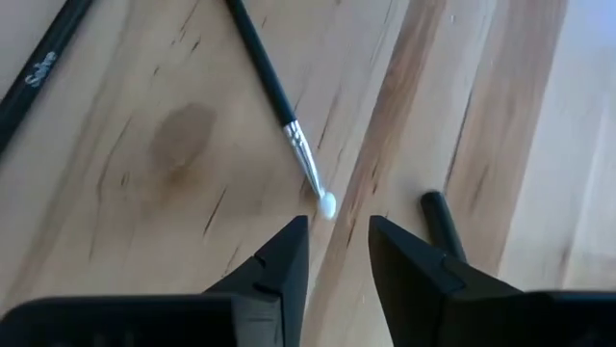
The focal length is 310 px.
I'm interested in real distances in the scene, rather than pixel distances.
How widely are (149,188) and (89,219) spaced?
0.02m

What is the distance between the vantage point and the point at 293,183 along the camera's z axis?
0.12 meters

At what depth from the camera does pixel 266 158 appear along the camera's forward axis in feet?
0.39

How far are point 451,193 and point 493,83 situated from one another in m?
0.06

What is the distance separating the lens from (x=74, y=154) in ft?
0.33

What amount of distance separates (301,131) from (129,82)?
0.06 meters

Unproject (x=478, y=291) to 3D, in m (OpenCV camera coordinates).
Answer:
(0.031, 0.022, 0.059)

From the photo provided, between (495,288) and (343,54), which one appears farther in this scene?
(343,54)

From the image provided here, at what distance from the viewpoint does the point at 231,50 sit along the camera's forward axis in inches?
4.57

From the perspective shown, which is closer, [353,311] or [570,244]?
[353,311]

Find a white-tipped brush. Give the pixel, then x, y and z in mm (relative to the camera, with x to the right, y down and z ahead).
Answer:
[279,110], at (-13, -24, 119)

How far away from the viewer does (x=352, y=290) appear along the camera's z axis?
126 mm

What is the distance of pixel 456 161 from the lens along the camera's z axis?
0.14 metres

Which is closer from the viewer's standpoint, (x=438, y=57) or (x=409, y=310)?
(x=409, y=310)

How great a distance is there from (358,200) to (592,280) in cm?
14.5

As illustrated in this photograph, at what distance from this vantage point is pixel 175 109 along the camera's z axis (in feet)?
0.36

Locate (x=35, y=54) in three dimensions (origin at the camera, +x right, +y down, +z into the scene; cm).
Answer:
(-8.6, -3.7, 9.6)

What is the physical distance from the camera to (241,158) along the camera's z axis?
11.5cm
